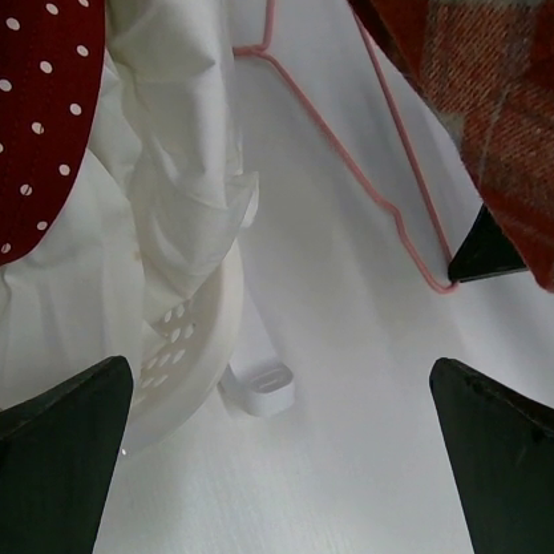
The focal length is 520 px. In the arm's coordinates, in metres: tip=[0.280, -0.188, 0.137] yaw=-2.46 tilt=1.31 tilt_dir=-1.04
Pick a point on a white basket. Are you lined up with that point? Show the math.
White basket: at (178, 377)
Spot straight below the gripper: (158, 436)
Error right in the picture ≈ -0.018 m (measured parallel to the ground, though from here the point appears right of the landing spot)
Error up in the picture ≈ 0.008 m
Picture right, in the arm's axes = (cos(yaw), sin(yaw)) = (cos(-2.46), sin(-2.46)) = (-0.777, -0.630)
Picture up, in the arm's axes = (-sin(yaw), cos(yaw)) = (0.630, -0.777)
Move = error right · picture right + error up · picture up = -0.018 · (-0.777, -0.630) + 0.008 · (0.630, -0.777) = (0.019, 0.005) m
Goal = tip + move = (0.280, -0.188) + (0.019, 0.005) = (0.299, -0.183) m
Distance to move = √(0.019² + 0.005²) = 0.01965 m
Lined up (within 0.02 m)? 0.01965 < 0.02, so yes
